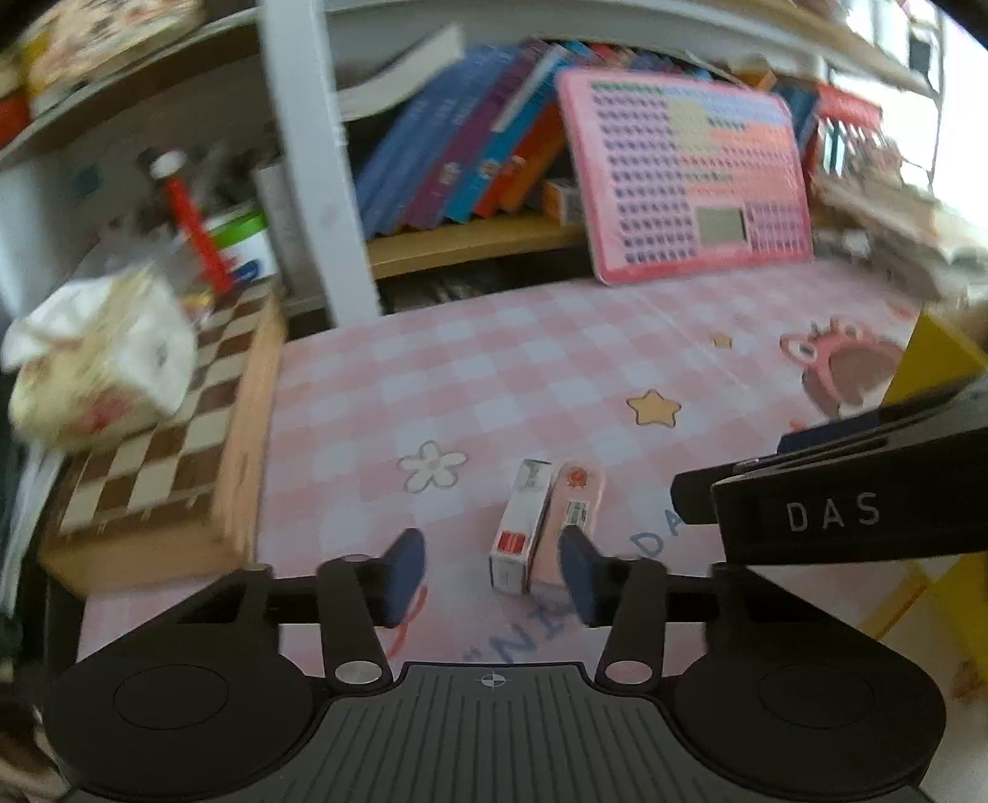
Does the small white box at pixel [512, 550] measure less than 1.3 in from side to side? Yes.
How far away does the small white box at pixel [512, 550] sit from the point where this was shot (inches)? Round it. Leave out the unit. 7
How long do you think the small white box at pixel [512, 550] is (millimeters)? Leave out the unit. 62
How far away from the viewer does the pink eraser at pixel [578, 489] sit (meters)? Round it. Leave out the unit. 0.21
